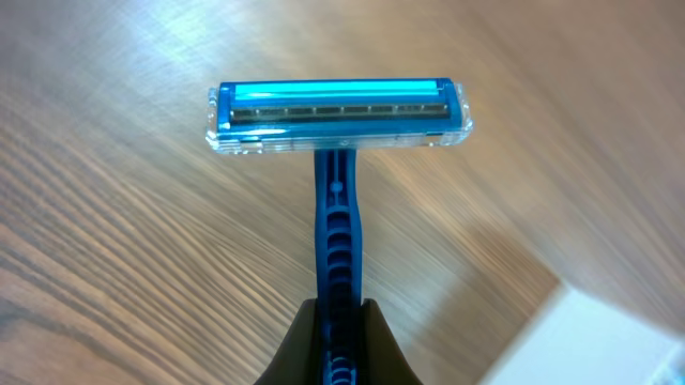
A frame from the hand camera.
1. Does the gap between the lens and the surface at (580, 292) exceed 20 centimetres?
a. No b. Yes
b
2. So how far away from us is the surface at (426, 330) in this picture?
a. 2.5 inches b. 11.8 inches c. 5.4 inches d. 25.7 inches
b
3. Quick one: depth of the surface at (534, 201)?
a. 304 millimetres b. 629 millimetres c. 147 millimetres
a
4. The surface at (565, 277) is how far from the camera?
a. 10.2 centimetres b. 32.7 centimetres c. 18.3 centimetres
b
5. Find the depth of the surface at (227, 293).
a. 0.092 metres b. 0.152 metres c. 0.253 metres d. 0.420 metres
c
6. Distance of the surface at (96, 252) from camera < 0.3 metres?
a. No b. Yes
b
